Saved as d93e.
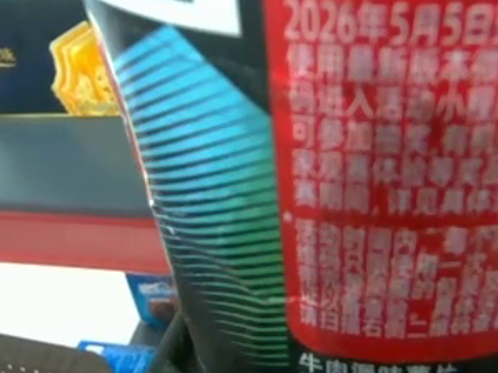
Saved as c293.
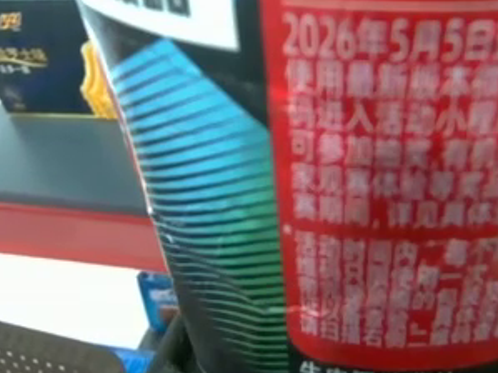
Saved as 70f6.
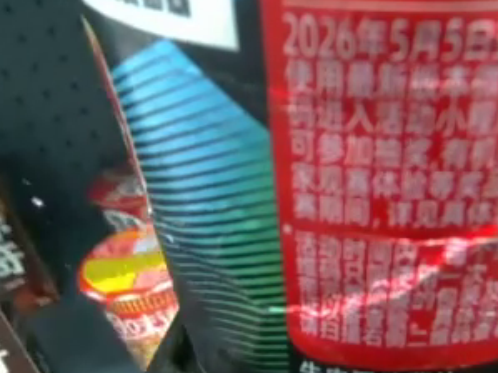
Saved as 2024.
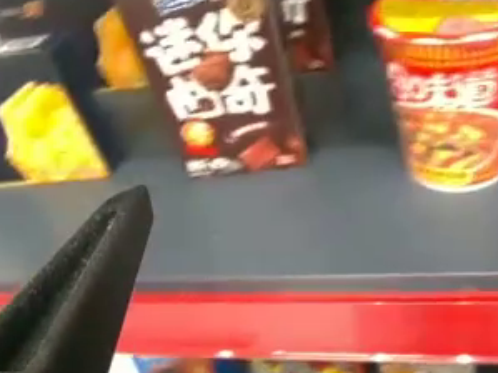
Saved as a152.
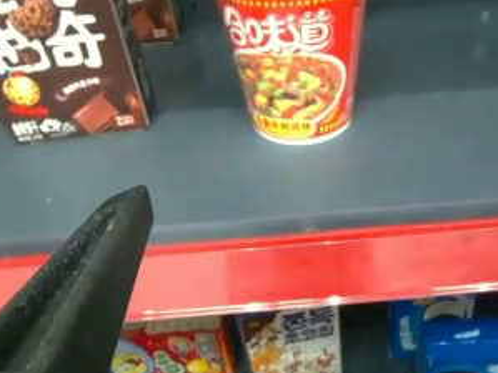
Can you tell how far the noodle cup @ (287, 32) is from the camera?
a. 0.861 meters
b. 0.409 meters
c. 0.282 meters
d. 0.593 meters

c

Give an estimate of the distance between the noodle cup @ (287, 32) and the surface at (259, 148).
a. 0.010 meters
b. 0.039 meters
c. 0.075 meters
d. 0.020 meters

c

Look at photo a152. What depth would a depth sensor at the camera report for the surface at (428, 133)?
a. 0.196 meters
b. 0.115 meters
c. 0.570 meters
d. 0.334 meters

d

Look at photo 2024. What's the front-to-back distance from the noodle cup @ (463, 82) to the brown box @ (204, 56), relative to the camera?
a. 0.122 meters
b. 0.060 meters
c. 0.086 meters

b

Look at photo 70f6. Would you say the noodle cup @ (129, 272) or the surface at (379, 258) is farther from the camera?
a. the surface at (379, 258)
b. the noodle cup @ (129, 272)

b

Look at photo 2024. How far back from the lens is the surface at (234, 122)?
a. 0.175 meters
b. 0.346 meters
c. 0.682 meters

b

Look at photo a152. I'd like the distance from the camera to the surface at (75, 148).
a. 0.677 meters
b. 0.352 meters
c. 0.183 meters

b

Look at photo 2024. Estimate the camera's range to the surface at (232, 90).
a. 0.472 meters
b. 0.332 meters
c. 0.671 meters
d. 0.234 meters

b

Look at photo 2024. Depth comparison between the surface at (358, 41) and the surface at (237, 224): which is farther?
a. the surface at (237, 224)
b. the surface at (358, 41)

b

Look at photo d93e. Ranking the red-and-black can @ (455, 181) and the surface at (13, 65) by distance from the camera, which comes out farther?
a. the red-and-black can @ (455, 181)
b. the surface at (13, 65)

b

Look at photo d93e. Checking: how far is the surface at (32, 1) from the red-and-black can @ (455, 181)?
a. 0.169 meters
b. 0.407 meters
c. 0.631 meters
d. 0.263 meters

b

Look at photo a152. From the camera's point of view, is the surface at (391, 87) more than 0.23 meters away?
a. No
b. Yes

b

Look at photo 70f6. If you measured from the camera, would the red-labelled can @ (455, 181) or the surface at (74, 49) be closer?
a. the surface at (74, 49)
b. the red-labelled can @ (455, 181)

b

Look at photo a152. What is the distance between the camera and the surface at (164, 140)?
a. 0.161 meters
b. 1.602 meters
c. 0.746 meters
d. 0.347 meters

d

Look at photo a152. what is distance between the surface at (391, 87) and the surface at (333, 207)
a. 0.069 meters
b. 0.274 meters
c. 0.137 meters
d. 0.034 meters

c

